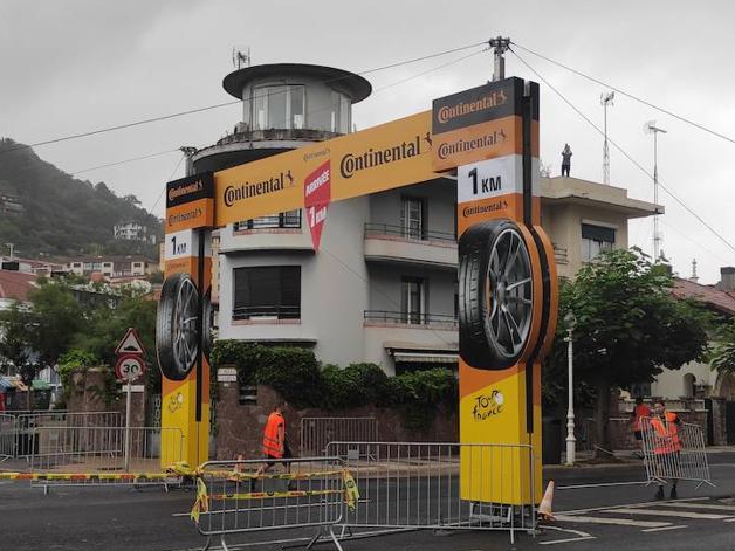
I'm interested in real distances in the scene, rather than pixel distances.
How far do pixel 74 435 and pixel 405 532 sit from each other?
14.8m

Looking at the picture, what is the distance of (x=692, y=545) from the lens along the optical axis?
1139cm

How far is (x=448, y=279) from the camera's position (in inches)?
1558

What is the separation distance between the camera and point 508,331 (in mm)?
13273

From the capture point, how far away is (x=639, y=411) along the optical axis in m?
23.8

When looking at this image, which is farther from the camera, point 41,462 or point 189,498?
point 41,462

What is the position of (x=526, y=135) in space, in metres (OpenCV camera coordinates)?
(2.21, -1.95, 13.55)

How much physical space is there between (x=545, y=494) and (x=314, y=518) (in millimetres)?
3205

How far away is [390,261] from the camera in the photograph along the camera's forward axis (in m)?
37.2

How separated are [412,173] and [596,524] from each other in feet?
19.9

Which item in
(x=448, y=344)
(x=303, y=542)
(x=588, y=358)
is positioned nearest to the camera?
(x=303, y=542)

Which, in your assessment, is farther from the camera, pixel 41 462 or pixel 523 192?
pixel 41 462

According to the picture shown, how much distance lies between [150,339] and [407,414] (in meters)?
12.6

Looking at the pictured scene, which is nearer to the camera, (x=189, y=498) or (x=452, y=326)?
(x=189, y=498)

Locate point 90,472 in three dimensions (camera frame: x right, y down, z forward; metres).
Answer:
(-6.44, 4.59, 23.24)

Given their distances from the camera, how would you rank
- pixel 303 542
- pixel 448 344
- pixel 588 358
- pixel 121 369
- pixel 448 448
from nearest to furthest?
1. pixel 303 542
2. pixel 448 448
3. pixel 121 369
4. pixel 588 358
5. pixel 448 344

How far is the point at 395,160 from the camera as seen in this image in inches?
633

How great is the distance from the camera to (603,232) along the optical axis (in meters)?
44.3

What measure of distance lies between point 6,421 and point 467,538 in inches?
763

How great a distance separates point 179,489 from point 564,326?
14.5m

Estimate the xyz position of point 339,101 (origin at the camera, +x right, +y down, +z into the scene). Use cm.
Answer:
(-108, -706, 3983)

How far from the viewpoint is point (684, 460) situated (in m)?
18.0

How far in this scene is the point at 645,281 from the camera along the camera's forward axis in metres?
29.7
